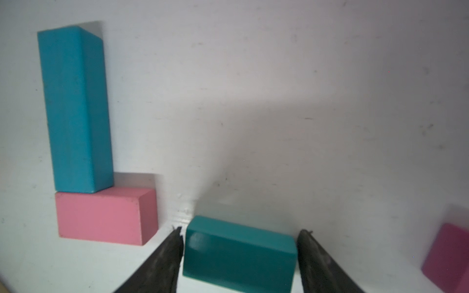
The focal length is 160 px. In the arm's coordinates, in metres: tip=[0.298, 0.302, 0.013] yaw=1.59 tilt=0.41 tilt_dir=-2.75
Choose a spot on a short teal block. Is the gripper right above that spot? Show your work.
Short teal block: pixel (240, 257)
Spot straight below the gripper: (242, 241)
Error right in the picture ≈ 0.000 m
Error up in the picture ≈ -0.003 m
Picture right, in the arm's axes = (cos(yaw), sin(yaw)) = (cos(1.59), sin(1.59)) = (-0.019, 1.000)
Picture up, in the arm's axes = (-sin(yaw), cos(yaw)) = (-1.000, -0.019)
Move = error right × picture right + error up × picture up = 0.000 × (-0.019, 1.000) + (-0.003) × (-1.000, -0.019) = (0.003, 0.000) m
Goal = tip + move = (0.298, 0.302) + (0.003, 0.000) = (0.301, 0.302) m
Distance to move = √(0.003² + 0.000²) = 0.003 m
Lined up (within 0.02 m)? 0.003 < 0.02, so yes
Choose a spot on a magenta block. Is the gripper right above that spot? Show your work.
Magenta block: pixel (114, 215)
Spot straight below the gripper: (242, 241)
Error right in the picture ≈ -0.074 m
Error up in the picture ≈ 0.011 m
Picture right, in the arm's axes = (cos(yaw), sin(yaw)) = (cos(1.59), sin(1.59)) = (-0.019, 1.000)
Picture up, in the arm's axes = (-sin(yaw), cos(yaw)) = (-1.000, -0.019)
Move = error right × picture right + error up × picture up = -0.074 × (-0.019, 1.000) + 0.011 × (-1.000, -0.019) = (-0.010, -0.074) m
Goal = tip + move = (0.298, 0.302) + (-0.010, -0.074) = (0.288, 0.228) m
Distance to move = √((-0.010)² + (-0.074)²) = 0.075 m
Lined up (within 0.02 m)? 0.075 ≥ 0.02, so no
